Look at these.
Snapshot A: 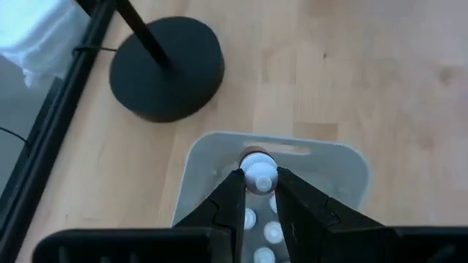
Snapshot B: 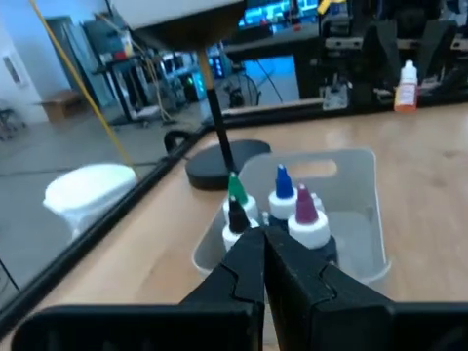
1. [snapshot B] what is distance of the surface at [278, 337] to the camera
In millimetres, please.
85 millimeters
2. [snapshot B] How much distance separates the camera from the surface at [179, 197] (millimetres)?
509 millimeters
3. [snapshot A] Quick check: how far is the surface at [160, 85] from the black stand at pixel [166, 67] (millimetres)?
25 millimeters
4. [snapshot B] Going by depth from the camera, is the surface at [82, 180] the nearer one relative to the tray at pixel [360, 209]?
no
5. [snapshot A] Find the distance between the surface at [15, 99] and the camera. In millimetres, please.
1421 millimeters
